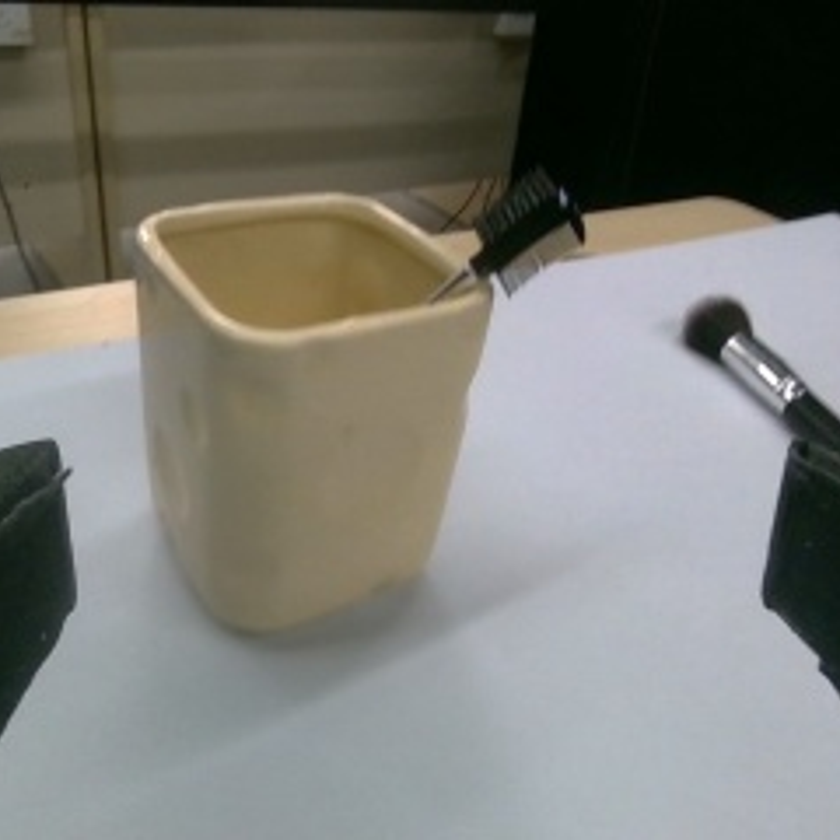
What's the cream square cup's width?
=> 0.098 meters.
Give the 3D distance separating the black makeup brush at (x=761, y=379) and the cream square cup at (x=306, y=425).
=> 0.284 meters.
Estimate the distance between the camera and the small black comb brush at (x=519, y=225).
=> 0.188 meters.
